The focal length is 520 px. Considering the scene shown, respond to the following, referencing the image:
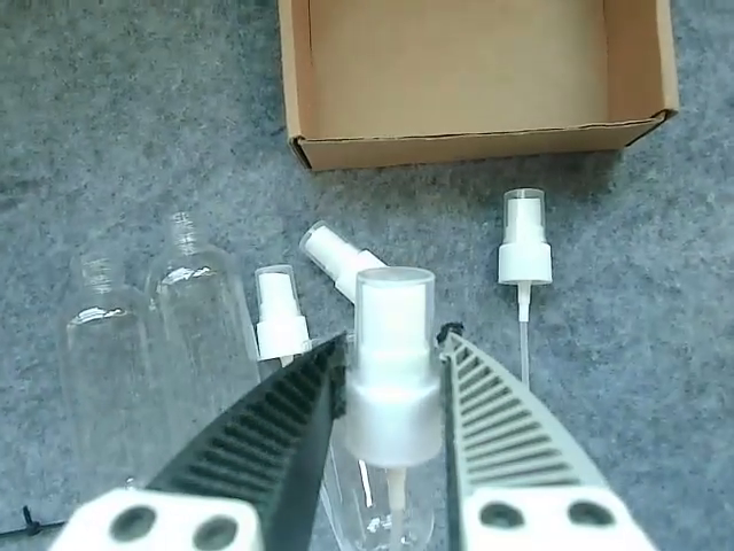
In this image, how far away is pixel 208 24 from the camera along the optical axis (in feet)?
0.85

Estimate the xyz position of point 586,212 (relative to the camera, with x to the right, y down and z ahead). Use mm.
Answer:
(102, -28, 239)

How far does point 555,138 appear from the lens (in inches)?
8.46

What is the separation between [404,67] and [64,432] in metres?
0.24

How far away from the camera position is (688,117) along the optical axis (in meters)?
0.24

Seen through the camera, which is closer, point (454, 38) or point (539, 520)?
point (539, 520)

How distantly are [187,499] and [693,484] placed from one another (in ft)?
0.77

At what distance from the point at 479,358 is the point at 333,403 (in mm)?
36

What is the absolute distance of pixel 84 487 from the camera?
9.61 inches

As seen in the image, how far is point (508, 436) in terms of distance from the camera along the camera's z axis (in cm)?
9.4

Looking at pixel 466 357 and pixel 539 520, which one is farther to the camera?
pixel 466 357

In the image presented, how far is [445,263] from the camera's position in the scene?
242mm

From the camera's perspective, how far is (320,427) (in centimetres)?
11.2

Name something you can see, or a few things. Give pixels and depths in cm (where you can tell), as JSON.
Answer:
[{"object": "clear bottle", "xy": [390, 390]}, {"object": "box wall", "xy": [460, 144], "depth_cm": 21.6}]

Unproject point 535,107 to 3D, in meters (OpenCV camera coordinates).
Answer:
(0.079, -0.078, 0.244)

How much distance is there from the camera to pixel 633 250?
0.24 m

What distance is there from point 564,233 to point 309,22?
0.516 ft
